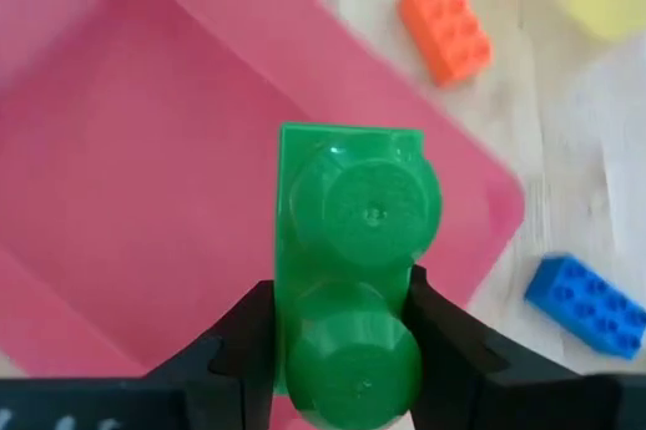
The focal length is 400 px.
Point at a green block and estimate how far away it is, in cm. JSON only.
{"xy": [359, 195], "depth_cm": 7.1}
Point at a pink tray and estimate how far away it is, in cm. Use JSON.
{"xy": [89, 114], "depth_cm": 21.4}
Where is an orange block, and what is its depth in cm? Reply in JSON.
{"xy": [440, 20], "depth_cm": 24.3}
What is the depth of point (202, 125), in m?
0.22
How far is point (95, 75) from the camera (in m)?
0.22
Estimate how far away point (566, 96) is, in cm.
27.6
